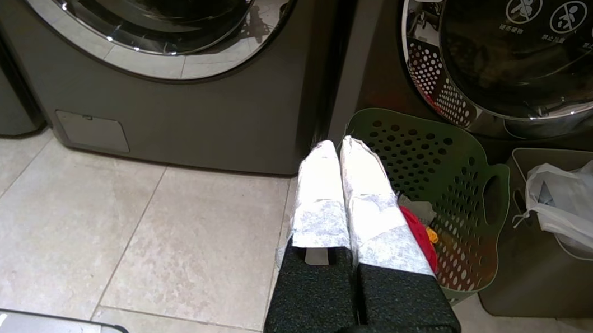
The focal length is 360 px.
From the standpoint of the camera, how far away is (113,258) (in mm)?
830

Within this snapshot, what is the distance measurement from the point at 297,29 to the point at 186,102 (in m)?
0.310

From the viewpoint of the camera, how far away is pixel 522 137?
76.1 cm

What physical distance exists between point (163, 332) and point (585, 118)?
37.50 inches

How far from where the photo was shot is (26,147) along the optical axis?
1007 mm

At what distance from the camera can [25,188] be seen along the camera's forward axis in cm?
92.6

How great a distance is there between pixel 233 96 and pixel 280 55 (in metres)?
0.150

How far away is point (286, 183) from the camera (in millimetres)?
1030

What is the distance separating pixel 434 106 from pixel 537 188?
25.1 centimetres

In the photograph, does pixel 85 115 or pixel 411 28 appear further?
pixel 85 115

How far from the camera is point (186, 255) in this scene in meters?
0.853

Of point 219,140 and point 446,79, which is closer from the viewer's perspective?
point 446,79

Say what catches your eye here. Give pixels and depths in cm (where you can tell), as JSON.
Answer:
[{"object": "green basket", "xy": [442, 159], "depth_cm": 82.9}, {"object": "red laundry", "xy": [417, 232]}]

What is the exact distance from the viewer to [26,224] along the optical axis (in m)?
0.863

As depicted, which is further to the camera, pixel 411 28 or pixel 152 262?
pixel 152 262

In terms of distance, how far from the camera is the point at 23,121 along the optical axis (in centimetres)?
98.7

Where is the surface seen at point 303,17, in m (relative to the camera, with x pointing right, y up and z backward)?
(0.015, 0.284, -0.690)

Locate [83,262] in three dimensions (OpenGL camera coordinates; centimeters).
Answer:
(-46.9, -21.2, -81.7)
